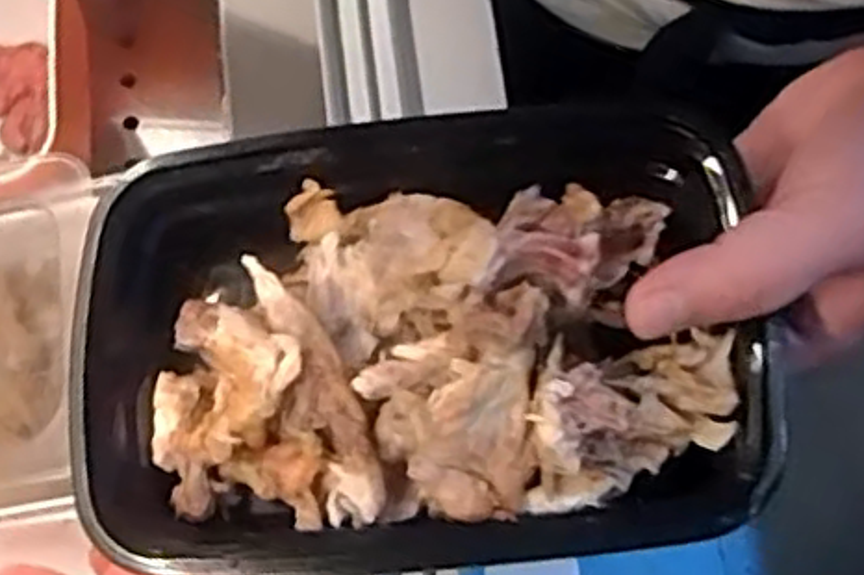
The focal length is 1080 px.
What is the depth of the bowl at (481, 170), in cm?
34.2
